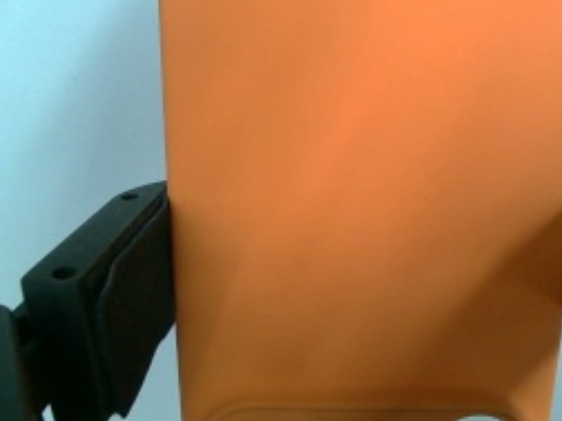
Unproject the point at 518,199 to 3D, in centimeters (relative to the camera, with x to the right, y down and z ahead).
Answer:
(4.0, -0.2, 7.8)

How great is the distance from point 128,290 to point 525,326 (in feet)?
0.223

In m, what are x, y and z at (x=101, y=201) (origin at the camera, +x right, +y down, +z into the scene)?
(-0.062, -0.003, 0.177)

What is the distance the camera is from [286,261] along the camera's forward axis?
8.4cm

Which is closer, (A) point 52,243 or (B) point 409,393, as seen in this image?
(B) point 409,393

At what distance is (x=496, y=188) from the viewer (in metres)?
0.078

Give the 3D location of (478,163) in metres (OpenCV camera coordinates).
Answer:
(0.033, -0.008, 0.077)

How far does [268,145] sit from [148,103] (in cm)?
11.0

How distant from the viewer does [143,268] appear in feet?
0.257

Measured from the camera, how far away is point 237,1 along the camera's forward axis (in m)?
0.075

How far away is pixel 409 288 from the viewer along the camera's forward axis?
0.083 metres

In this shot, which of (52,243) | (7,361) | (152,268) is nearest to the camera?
(7,361)

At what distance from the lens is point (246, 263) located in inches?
3.35

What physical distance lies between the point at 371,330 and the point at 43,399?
2.01 inches

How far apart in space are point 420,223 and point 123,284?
47 millimetres

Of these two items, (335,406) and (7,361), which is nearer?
(7,361)

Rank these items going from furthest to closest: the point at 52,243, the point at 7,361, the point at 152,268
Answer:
1. the point at 52,243
2. the point at 152,268
3. the point at 7,361

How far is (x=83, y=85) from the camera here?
17.7cm

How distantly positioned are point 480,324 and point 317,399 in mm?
33

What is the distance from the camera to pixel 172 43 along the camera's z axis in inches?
3.05

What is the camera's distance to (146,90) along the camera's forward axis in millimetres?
177

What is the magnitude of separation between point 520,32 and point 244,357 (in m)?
0.072
